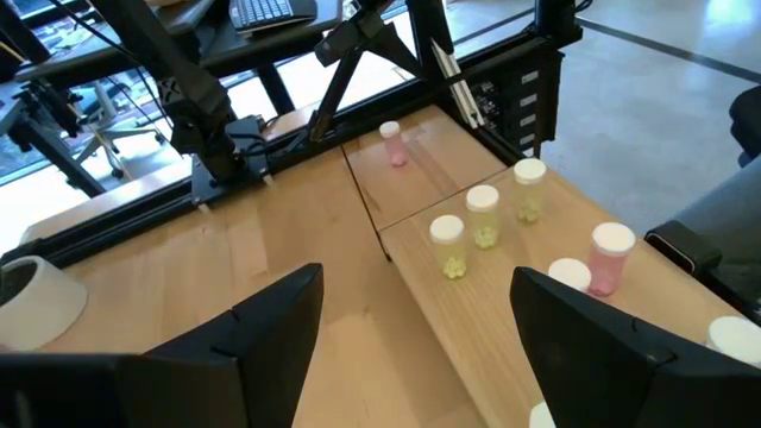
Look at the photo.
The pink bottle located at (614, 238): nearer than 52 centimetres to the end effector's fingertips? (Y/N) Y
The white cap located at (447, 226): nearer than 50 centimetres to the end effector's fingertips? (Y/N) Y
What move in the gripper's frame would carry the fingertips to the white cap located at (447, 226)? 4.1 centimetres right, 5.8 centimetres down, 19.7 centimetres forward
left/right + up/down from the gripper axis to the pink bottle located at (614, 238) 15.1 centimetres right, 5.0 centimetres down
